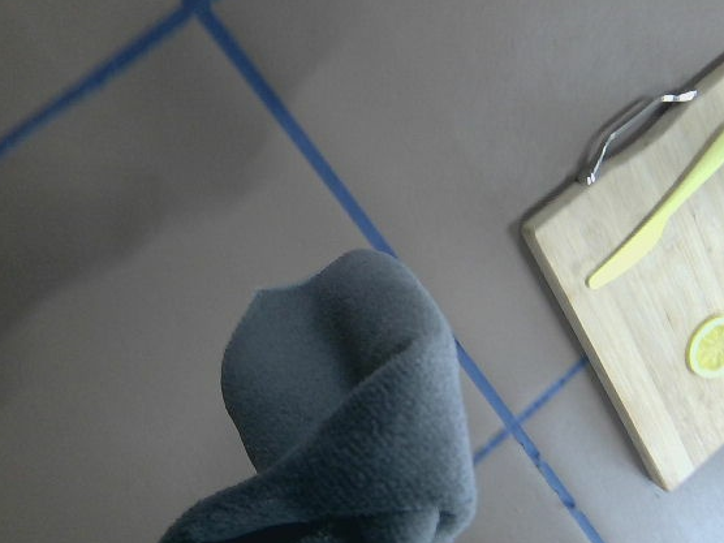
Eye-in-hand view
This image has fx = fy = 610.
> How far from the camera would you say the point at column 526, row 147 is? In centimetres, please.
The camera is 43.9 centimetres from the point at column 526, row 147.
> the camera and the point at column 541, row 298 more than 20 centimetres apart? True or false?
true
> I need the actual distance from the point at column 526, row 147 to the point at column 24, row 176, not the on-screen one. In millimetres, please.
Somewhere around 327 millimetres.
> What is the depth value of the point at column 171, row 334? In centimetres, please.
38.6 centimetres from the camera.
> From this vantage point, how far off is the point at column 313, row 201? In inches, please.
15.5 inches.
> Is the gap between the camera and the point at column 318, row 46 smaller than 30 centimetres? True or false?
false
